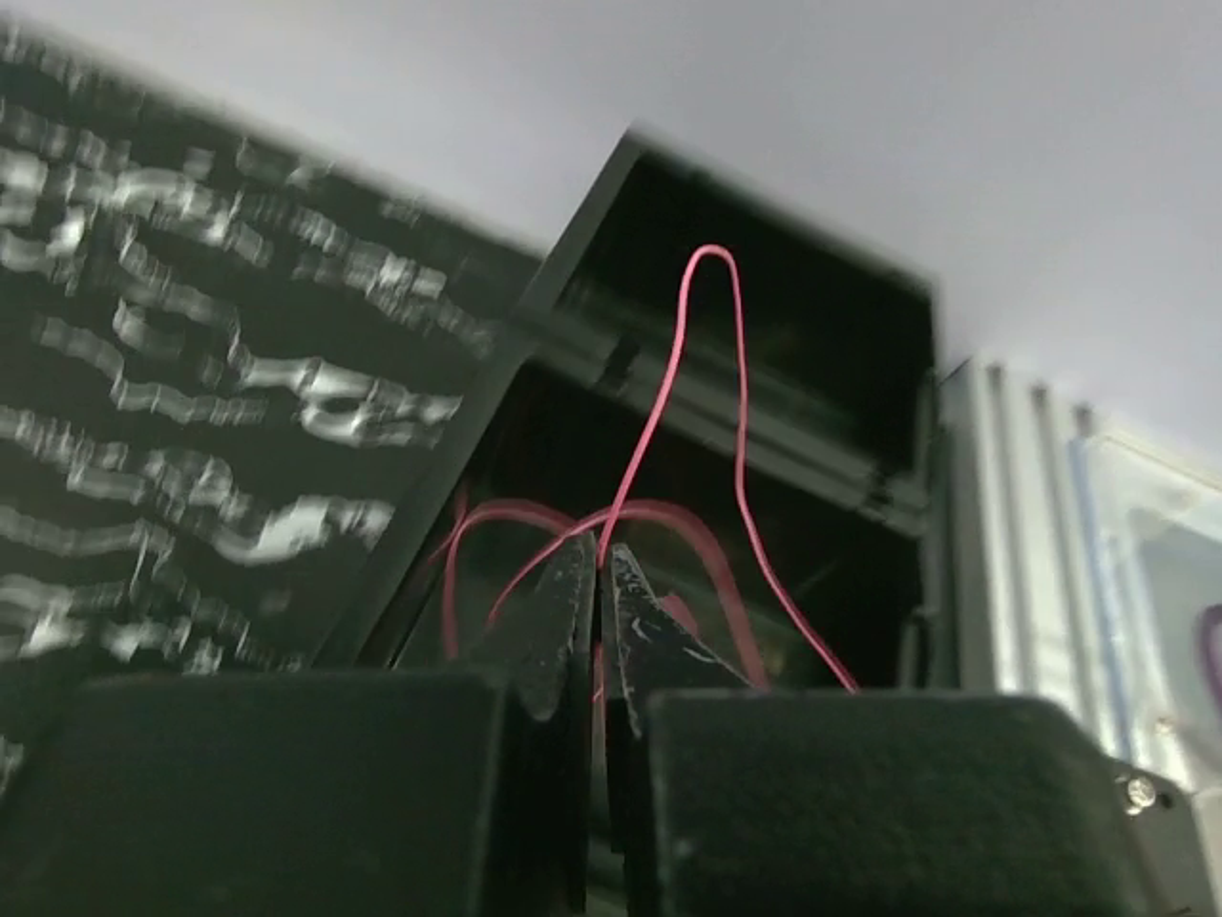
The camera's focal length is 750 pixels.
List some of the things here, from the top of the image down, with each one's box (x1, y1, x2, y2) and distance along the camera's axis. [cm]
1. black plastic organizer: [321, 134, 941, 688]; 32.8 cm
2. clear plastic container: [1086, 436, 1222, 802]; 38.7 cm

